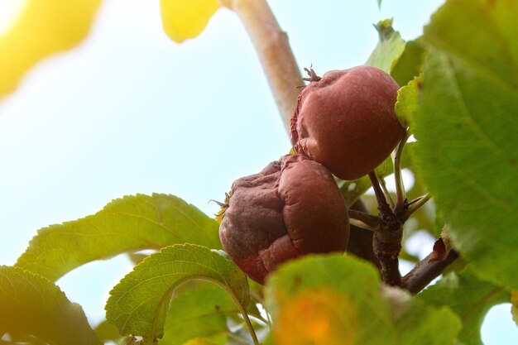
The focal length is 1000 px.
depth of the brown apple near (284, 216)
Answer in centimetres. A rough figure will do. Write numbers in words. Thirty-five centimetres.
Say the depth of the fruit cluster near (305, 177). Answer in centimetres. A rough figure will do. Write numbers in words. Thirty-five centimetres.
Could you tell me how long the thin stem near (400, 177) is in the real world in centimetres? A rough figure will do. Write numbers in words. Three centimetres.
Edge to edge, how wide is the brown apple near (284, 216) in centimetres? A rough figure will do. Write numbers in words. Four centimetres.
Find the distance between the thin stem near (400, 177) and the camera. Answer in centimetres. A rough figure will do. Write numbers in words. Thirty-nine centimetres.
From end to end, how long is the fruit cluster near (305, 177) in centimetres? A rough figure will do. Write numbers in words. Nine centimetres.
